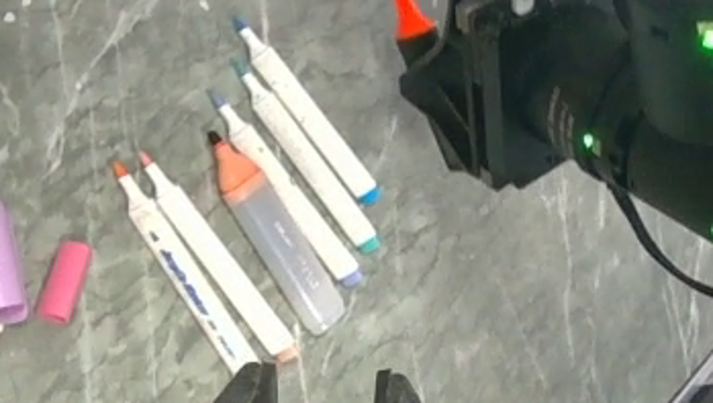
Out of the surface at 68,377 and the surface at 438,101, which one is the farther away?

The surface at 438,101, it's more distant.

Need to know the nearer one: the surface at 468,91 or the surface at 479,381.

Closer: the surface at 468,91

Is it the case that the surface at 593,168 is closer to the camera than the surface at 309,381?

yes

The surface at 92,76 closer than 30 centimetres to the lens?

no

